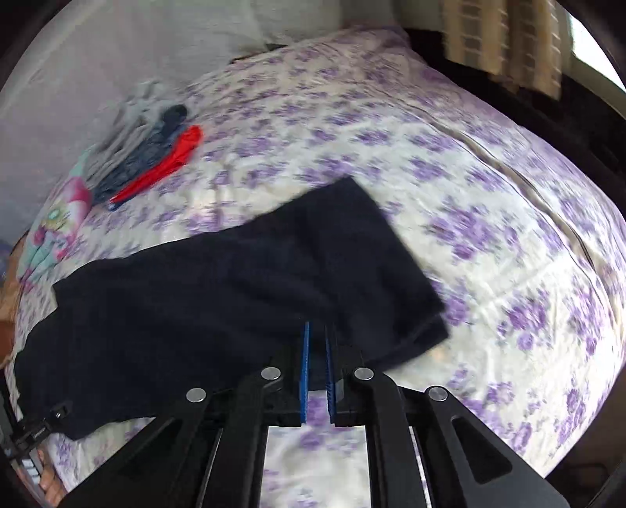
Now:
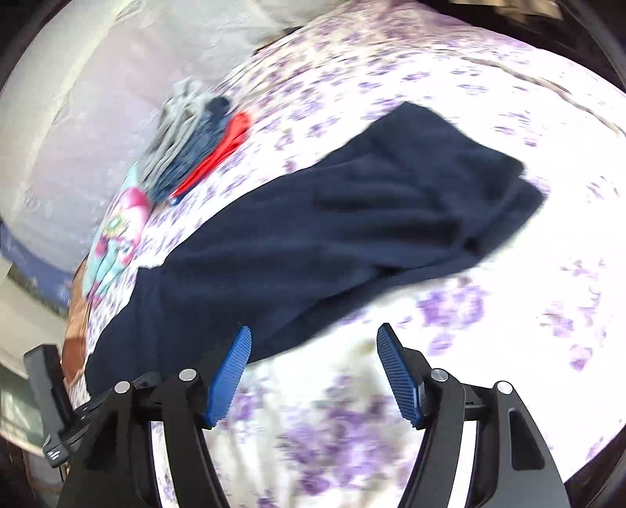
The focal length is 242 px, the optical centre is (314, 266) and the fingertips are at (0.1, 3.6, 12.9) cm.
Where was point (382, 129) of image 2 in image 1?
[313, 206]
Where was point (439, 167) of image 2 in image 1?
[355, 277]
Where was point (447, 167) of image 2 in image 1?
[363, 279]
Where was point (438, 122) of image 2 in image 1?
[370, 214]
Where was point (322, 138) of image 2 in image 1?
[256, 191]
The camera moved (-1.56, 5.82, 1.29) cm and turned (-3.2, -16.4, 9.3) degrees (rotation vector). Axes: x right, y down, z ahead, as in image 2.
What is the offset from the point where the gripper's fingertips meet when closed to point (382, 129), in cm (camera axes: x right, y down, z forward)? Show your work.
Same point in image 1: (313, 206)
Lens distortion: too large to triangulate
Estimated depth ≈ 18.7 cm
Right of the camera ≈ 6.2 cm
Down from the camera ≈ -12.4 cm
Offset = (right, down, depth) − fingertips = (6.2, -12.4, 18.7) − (0.1, 3.6, 12.9) = (6.1, -16.0, 5.8) cm
Between the fingers? no
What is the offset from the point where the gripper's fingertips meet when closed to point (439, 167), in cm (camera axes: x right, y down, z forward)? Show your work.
Same point in image 1: (355, 277)
Lens distortion: too large to triangulate
Estimated depth ≈ 14.5 cm
Right of the camera ≈ 8.9 cm
Down from the camera ≈ -7.0 cm
Offset = (right, down, depth) − fingertips = (8.9, -7.0, 14.5) − (0.1, 3.6, 12.9) = (8.8, -10.6, 1.6) cm
Between the fingers? no
